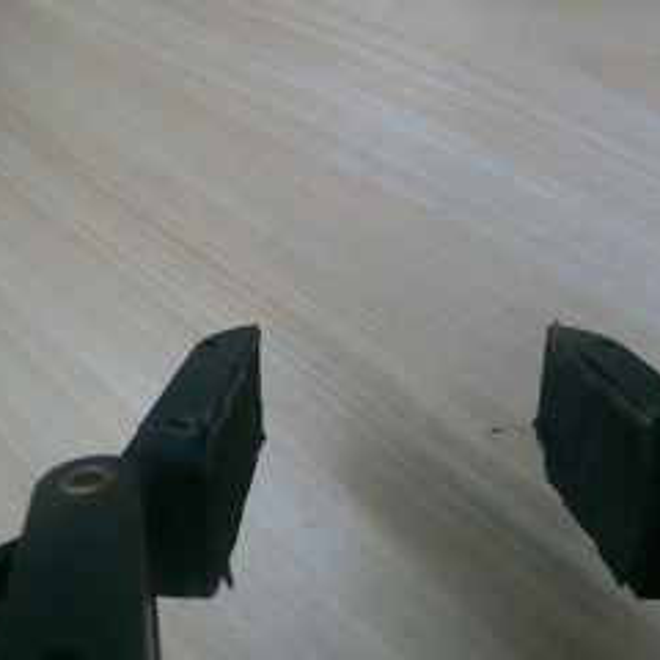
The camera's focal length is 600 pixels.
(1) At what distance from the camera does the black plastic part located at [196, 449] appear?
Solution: roughly 7.7 cm
